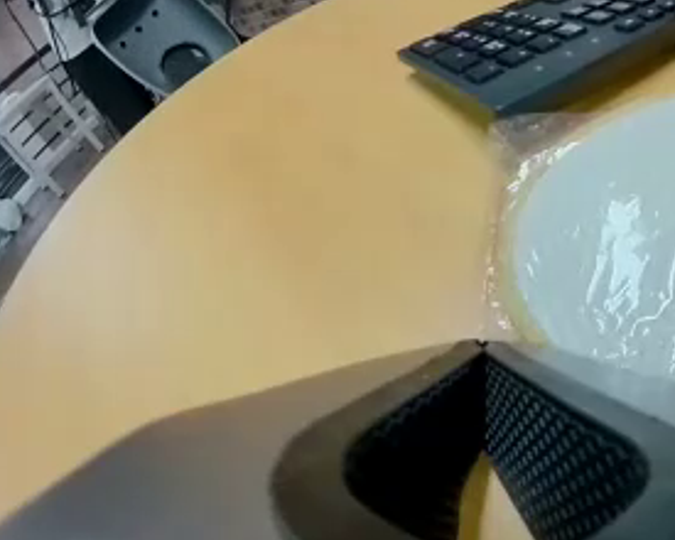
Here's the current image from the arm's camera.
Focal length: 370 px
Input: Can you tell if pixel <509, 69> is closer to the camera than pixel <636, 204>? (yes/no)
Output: no
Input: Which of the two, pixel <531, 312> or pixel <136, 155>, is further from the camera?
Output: pixel <136, 155>
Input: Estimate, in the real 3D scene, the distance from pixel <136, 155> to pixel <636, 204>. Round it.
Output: about 0.45 metres
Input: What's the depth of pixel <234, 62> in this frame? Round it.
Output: about 0.45 metres
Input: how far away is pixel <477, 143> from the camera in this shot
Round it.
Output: about 0.17 metres
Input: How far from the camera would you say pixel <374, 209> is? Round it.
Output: about 0.18 metres
